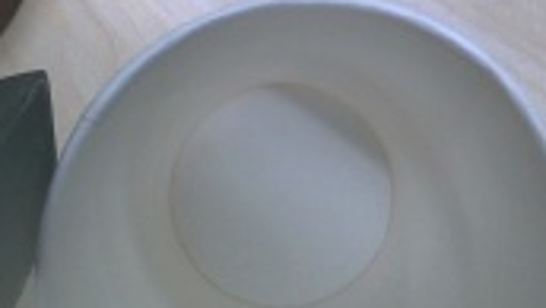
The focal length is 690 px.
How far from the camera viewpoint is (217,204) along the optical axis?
0.543 feet

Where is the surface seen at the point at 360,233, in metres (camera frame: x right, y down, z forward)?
(0.020, 0.018, 0.166)

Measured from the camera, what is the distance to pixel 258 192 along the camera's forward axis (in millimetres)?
165

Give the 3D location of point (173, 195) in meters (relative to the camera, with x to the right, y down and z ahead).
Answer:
(-0.024, 0.009, 0.165)

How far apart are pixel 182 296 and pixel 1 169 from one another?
75mm

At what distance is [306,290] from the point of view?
16.7cm

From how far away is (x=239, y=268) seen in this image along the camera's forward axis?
16.6 cm

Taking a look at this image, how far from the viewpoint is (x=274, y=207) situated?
16.6 cm

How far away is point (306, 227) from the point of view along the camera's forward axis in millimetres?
166

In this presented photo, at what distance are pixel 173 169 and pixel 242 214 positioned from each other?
19 mm

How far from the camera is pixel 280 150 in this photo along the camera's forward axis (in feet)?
0.54

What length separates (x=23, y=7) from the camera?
166 mm

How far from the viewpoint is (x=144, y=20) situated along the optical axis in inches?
6.58

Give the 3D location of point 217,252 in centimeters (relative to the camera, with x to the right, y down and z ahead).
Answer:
(-1.3, 2.3, 16.6)
